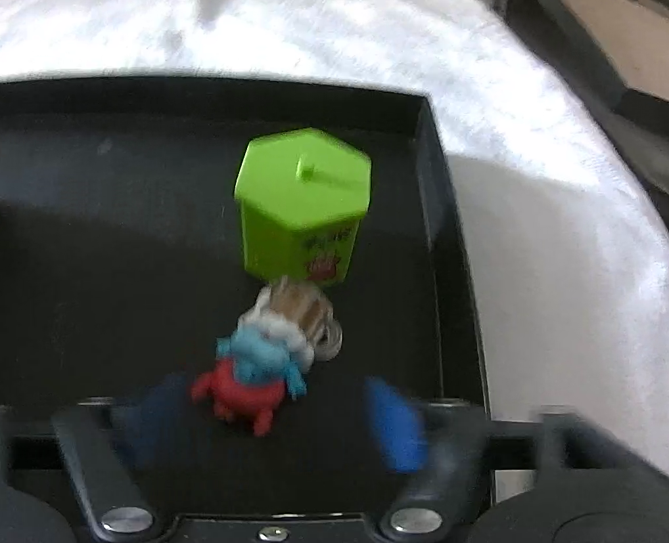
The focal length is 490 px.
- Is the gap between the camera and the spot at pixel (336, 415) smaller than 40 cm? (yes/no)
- Yes
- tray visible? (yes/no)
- Yes
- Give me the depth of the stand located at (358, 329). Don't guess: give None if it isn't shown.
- None
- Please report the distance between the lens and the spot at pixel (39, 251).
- Around 19.4 cm
